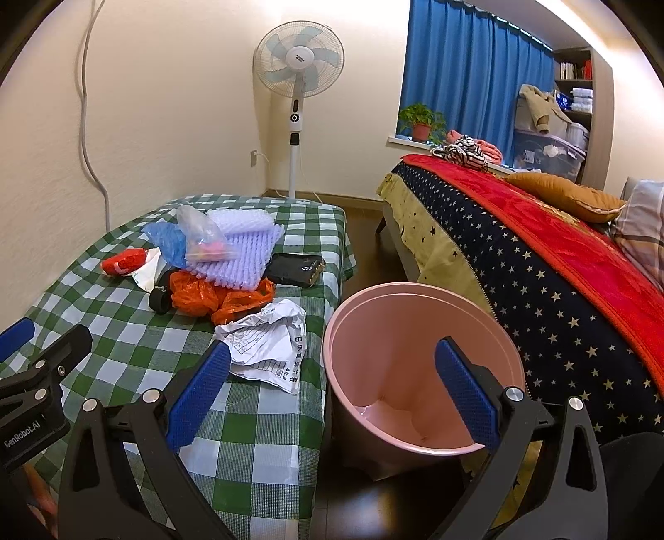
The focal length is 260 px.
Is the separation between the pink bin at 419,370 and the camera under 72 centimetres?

yes

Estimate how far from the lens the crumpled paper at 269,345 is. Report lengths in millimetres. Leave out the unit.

209

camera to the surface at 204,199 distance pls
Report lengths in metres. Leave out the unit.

0.577

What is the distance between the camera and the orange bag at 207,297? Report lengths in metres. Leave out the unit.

0.242

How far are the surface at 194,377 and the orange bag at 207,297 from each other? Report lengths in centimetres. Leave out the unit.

18.7

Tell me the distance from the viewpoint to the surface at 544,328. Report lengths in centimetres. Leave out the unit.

21.1

